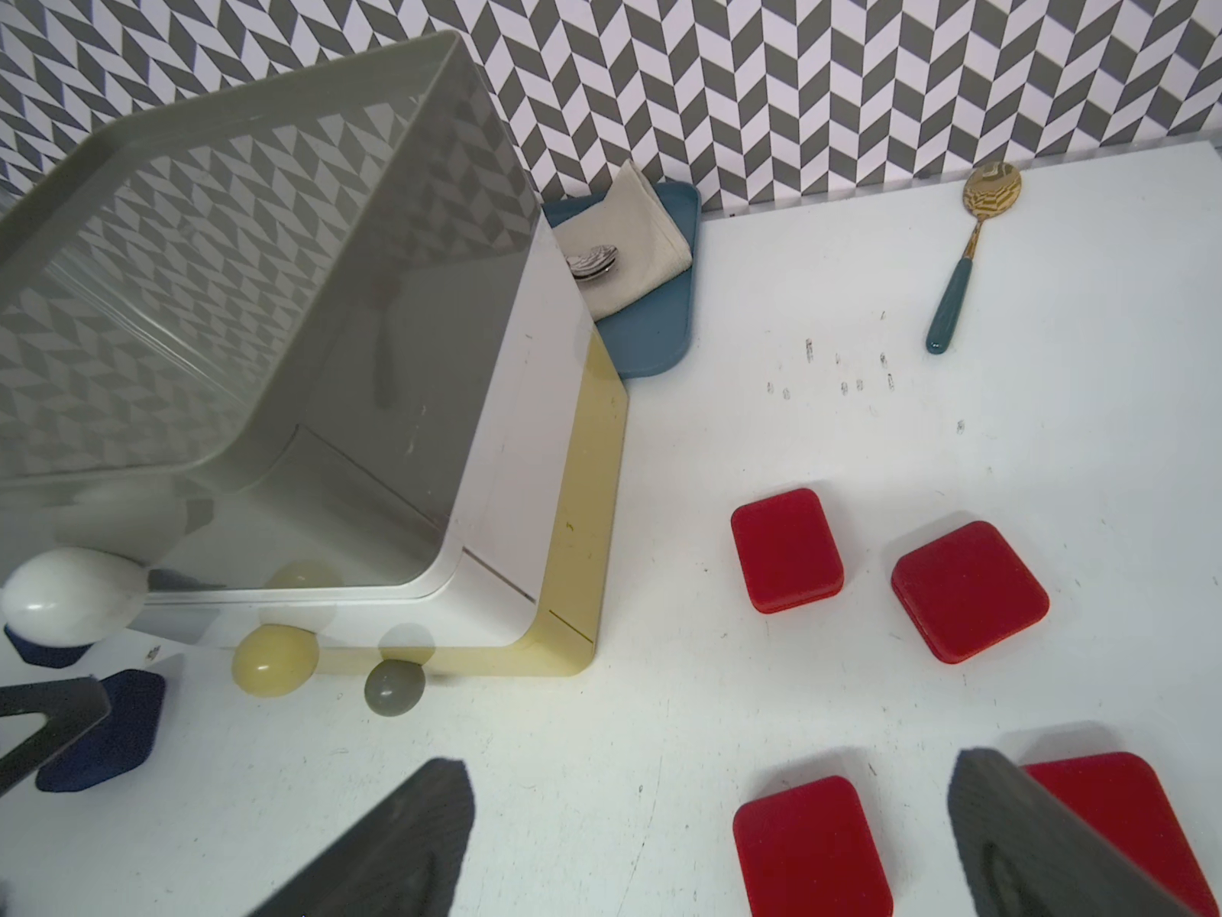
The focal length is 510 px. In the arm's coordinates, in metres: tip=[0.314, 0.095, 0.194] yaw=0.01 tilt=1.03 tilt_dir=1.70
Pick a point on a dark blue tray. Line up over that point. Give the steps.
Dark blue tray: at (651, 316)
Going straight down, the gripper lands at: (749, 804)
Offset right in the image ≈ -0.060 m
Offset up in the image ≈ 0.323 m
Image right, in the arm's axes = (cos(yaw), sin(yaw)) = (cos(0.01), sin(0.01)) = (1.000, 0.010)
Image up, in the arm's axes = (-sin(yaw), cos(yaw)) = (-0.010, 1.000)
Move = offset right × image right + offset up × image up = -0.060 × (1.000, 0.010) + 0.323 × (-0.010, 1.000) = (-0.063, 0.322) m
New position = tip + move = (0.314, 0.095) + (-0.063, 0.322) = (0.251, 0.417) m
Length of the move = √((-0.063)² + 0.322²) = 0.328 m
Already lined up (within 0.02 m)? 0.328 ≥ 0.02, so no
